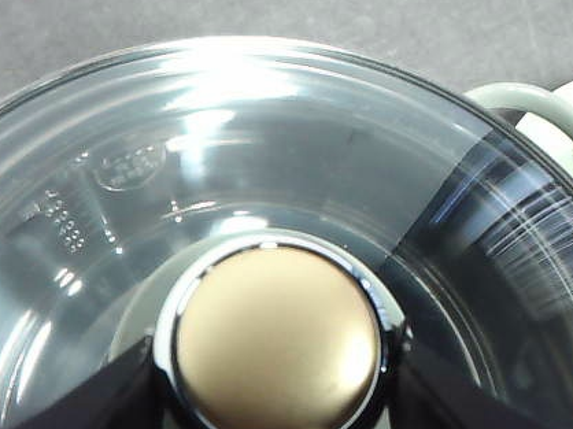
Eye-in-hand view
* **the lid at (102, 237)–the spot at pixel (374, 172) distance:** 10 cm.
* **the spot at pixel (513, 151)–the spot at pixel (558, 289) distance:** 5 cm.
* **the spot at pixel (274, 187)–the spot at pixel (70, 302) distance:** 8 cm.
